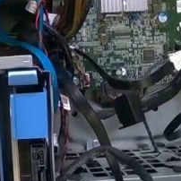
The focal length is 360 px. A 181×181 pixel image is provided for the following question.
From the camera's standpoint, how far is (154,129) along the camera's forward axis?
0.372m

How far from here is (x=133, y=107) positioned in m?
0.161

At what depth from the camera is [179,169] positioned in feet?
0.950

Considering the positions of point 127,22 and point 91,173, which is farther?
point 127,22

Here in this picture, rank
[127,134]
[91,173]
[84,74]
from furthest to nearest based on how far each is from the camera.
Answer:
[127,134]
[84,74]
[91,173]

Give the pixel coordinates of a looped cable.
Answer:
(3,0)

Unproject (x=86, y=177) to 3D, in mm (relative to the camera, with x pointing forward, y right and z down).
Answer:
(276, -4, 66)

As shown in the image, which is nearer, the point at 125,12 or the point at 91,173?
the point at 91,173

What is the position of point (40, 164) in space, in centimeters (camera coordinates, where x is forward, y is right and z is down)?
(20.7, -2.9, 4.3)

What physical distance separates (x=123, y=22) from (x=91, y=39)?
3.4 centimetres

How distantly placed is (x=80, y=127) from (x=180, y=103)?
0.340 ft

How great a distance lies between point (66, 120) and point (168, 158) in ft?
0.322

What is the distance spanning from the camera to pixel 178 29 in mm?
355

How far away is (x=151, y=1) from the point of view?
1.139 feet

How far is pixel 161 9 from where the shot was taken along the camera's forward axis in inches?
13.78

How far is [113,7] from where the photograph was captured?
1.098ft

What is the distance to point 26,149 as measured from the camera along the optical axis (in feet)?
0.671

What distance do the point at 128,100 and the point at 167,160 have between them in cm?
17.2
